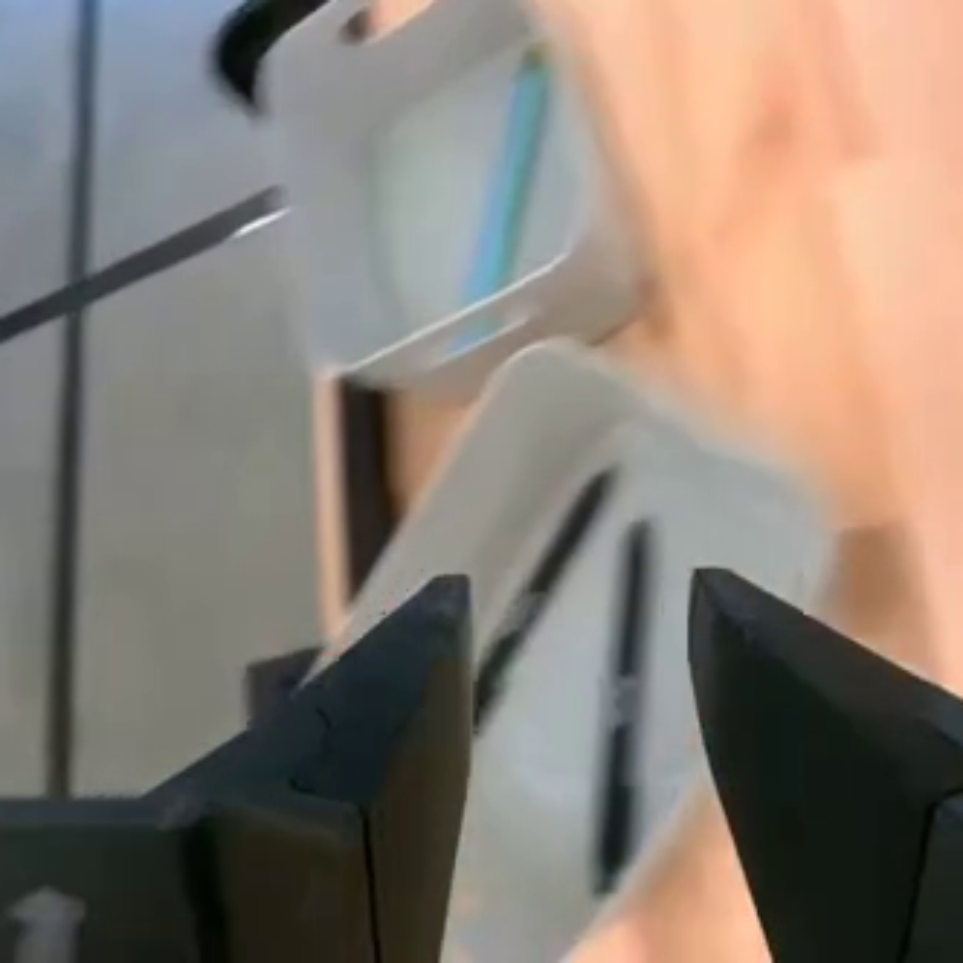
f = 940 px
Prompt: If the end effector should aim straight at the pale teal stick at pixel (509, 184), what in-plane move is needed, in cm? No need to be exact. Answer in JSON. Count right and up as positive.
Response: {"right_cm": 0, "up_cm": 2}

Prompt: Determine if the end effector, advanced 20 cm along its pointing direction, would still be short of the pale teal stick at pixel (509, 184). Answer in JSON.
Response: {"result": true}

